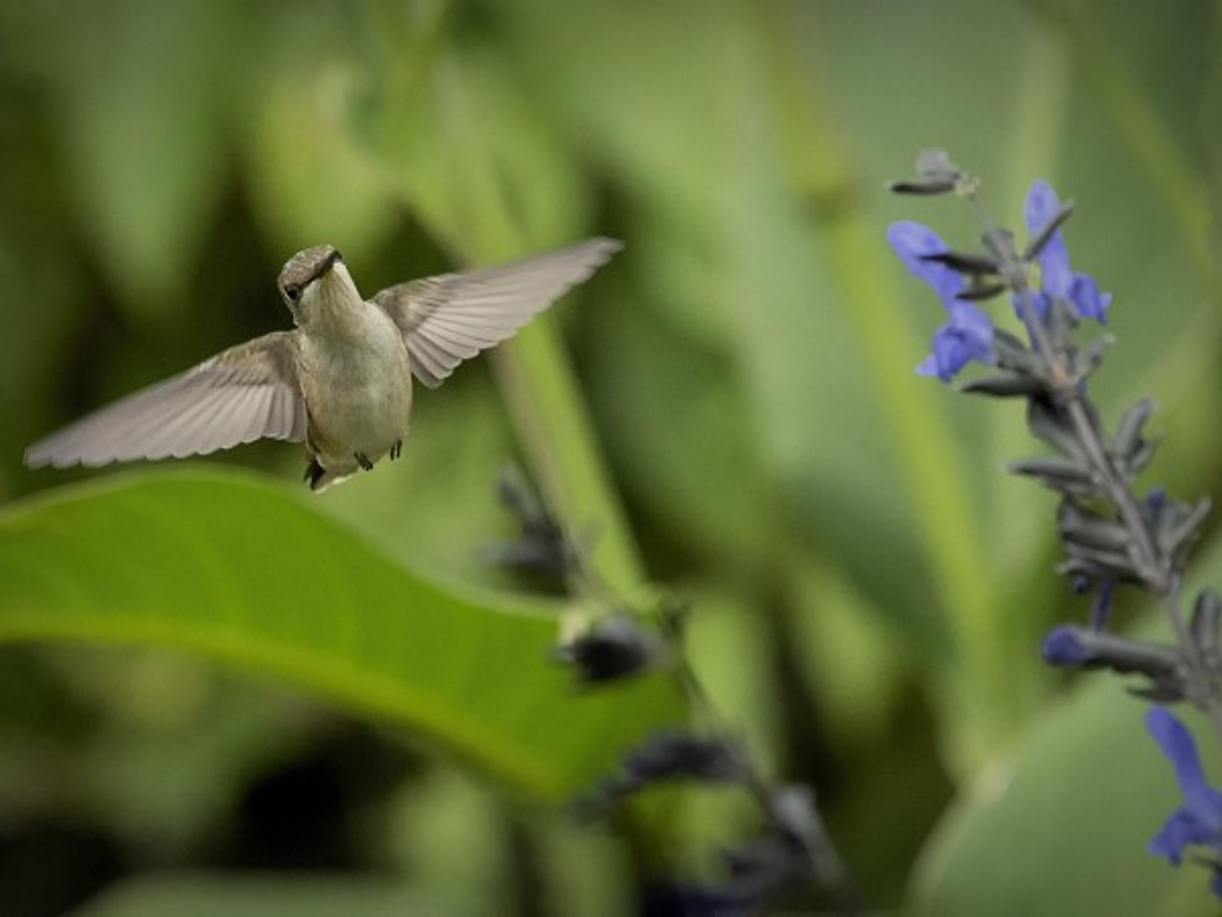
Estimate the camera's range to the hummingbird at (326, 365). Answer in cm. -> 43.9cm
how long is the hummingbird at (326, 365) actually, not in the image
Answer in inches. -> 3.7in
